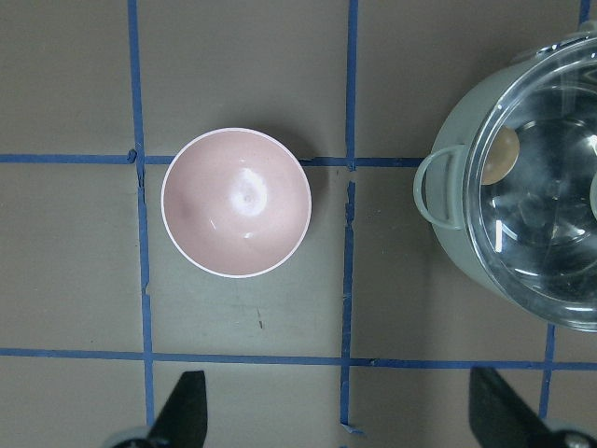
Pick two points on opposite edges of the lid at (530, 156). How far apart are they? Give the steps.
Actual size ≈ 19.7 cm
Edge pixels: (530, 69), (530, 310)
Size in the image = 310 - 69 = 241 px
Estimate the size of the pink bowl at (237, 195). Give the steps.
Actual size ≈ 14.7 cm
Edge pixels: (182, 149), (289, 256)
Size in the image = sqrt((289 - 182)^2 + (256 - 149)^2) = 151 px
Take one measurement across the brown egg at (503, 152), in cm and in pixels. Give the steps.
Actual size ≈ 5.3 cm
Edge pixels: (493, 183), (511, 129)
Size in the image = sqrt((511 - 493)^2 + (183 - 129)^2) = 57 px
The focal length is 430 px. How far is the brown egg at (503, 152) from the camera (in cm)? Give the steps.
Depth = focal length * actual size / size in the image = 430 * 5.3 / 57 = 40.0 cm
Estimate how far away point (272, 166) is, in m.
0.464
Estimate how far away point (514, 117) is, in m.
0.420
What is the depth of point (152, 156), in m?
0.490
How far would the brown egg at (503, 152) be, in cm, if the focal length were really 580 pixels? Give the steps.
Depth = focal length * actual size / size in the image = 580 * 5.3 / 57 = 53.9 cm
